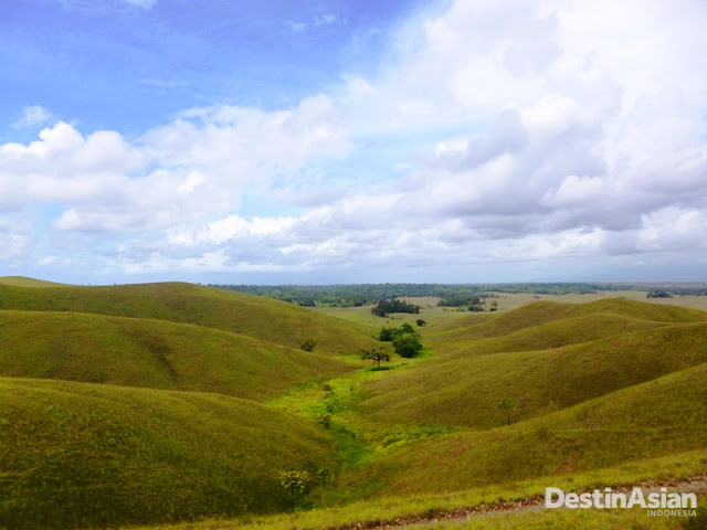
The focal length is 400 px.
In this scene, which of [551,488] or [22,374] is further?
[22,374]

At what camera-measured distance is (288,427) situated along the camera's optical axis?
51.8 m

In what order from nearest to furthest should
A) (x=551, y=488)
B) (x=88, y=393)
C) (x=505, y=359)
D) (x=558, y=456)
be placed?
(x=551, y=488), (x=558, y=456), (x=88, y=393), (x=505, y=359)

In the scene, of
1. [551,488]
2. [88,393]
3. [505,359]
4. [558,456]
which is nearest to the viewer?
[551,488]

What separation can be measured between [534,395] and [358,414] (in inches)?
1110

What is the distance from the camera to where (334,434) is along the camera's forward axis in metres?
56.8

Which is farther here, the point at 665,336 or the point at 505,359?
the point at 505,359

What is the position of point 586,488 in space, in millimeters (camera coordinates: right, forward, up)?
(14794, 25156, -14231)

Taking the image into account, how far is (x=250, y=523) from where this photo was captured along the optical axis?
97.3 feet

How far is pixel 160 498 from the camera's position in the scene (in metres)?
31.4

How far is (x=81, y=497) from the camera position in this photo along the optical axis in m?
29.1

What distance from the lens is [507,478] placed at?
3241 centimetres

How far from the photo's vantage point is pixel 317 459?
4553 centimetres

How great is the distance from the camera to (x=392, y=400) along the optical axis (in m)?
69.9

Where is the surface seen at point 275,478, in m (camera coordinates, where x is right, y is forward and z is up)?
(-7.63, 38.75, -20.95)

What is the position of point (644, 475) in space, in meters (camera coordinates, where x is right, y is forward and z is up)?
(18.73, 25.44, -13.54)

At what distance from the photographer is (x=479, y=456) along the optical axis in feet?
121

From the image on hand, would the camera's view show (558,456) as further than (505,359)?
No

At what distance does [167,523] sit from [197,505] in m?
2.99

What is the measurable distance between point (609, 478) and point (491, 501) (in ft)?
26.4

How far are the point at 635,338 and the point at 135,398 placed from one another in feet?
220

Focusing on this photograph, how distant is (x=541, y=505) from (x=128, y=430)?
1389 inches

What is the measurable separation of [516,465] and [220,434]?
30.2 metres
